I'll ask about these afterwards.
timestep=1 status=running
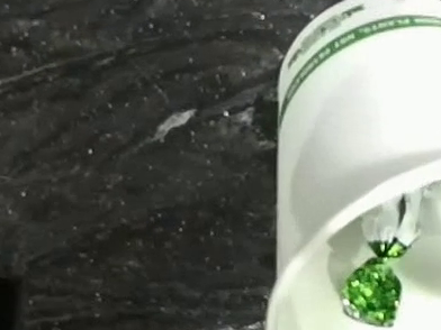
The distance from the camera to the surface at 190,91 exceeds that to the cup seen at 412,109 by 91 mm.
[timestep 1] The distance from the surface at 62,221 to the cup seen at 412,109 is 164 mm.
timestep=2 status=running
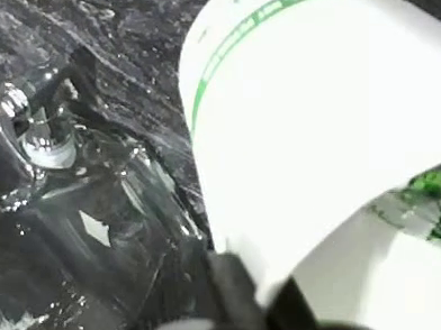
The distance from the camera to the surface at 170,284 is 523 mm.
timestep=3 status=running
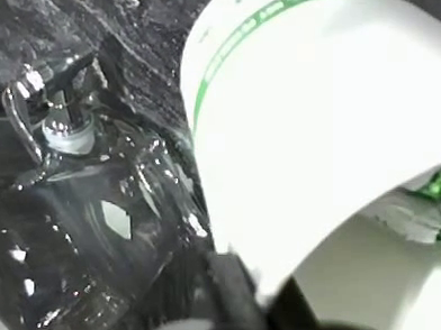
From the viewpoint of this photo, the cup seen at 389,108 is 146 mm away.
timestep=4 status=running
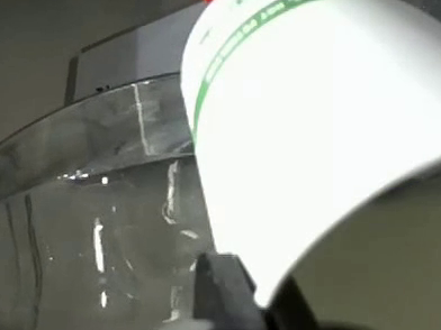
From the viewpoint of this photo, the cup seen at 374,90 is 152 mm away.
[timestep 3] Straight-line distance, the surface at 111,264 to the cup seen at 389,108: 377 mm.
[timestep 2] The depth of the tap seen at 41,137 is 485 mm.
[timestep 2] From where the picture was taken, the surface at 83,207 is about 514 mm away.
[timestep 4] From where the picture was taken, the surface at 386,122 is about 142 mm away.
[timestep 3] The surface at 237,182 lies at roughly 165 mm from the camera.
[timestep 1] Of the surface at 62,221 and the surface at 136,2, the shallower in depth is the surface at 136,2.
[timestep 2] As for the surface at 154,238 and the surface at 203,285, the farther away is the surface at 154,238.
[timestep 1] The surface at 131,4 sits 267 mm from the camera.
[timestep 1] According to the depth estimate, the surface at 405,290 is 251 mm from the camera.
